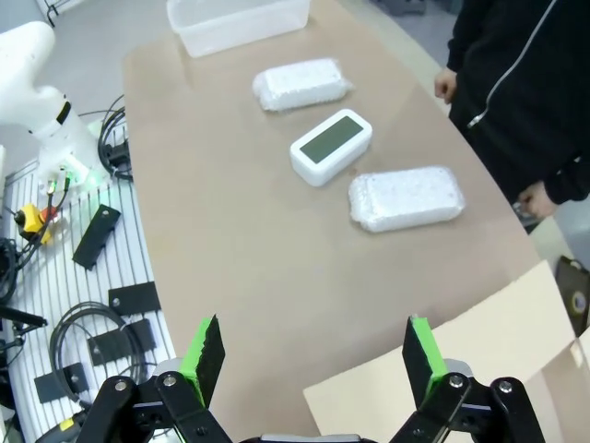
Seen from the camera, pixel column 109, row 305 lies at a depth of 59.0 cm.
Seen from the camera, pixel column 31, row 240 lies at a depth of 62.1 cm.
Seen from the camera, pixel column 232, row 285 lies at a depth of 47.3 cm.
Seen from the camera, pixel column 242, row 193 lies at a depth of 53.3 cm.
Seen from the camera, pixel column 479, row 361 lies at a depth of 30.7 cm.
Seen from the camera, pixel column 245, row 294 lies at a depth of 46.7 cm.
